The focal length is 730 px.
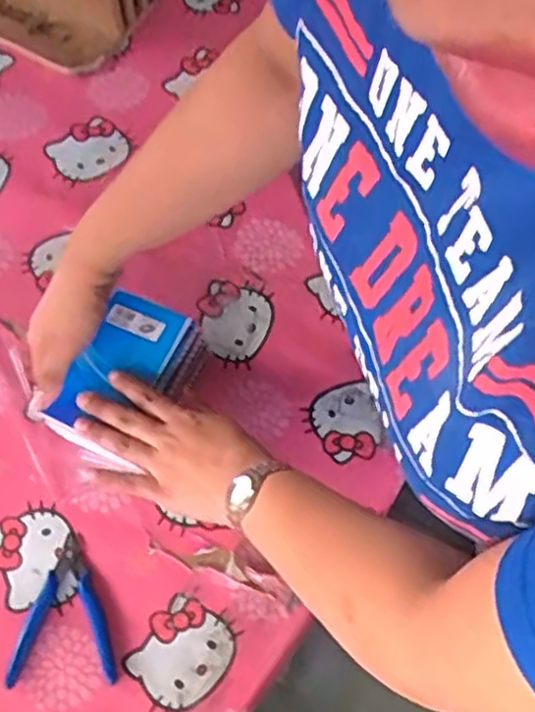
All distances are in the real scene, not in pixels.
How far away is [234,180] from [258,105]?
2.20 inches

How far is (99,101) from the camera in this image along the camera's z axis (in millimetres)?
816

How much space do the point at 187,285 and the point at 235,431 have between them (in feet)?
0.642

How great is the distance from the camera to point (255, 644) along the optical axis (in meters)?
0.576

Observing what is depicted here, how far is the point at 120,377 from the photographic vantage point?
605 mm

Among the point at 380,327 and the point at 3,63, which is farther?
the point at 3,63

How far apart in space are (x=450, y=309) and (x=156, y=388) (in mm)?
371

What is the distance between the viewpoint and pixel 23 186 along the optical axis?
0.772 metres

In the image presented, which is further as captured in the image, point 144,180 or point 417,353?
point 144,180

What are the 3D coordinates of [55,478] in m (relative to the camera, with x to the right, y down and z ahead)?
(-0.185, 0.107, 0.634)

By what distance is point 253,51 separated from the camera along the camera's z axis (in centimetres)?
50.2

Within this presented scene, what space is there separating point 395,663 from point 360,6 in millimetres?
296

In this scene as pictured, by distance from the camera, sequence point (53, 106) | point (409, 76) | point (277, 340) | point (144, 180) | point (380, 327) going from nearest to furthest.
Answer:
point (409, 76), point (380, 327), point (144, 180), point (277, 340), point (53, 106)

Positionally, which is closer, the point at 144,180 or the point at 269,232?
the point at 144,180

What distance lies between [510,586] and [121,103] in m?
0.707

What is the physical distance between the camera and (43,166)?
2.536 ft

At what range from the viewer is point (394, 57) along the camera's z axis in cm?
30.2

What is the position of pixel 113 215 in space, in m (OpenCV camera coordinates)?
(-0.116, -0.105, 0.556)

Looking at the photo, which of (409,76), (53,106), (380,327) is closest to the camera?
(409,76)

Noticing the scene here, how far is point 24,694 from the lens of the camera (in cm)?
55.4

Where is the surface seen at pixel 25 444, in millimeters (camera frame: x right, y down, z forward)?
(-216, 79, 647)

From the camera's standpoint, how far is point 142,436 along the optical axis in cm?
57.7
